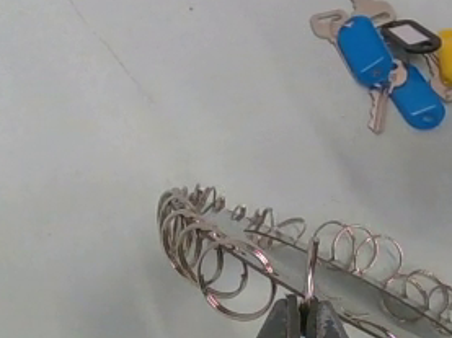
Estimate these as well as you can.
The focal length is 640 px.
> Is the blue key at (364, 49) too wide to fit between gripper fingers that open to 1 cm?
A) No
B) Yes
B
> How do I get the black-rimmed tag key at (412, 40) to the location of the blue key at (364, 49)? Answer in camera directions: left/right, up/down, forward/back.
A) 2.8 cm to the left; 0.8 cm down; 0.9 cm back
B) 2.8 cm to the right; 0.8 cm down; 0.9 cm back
A
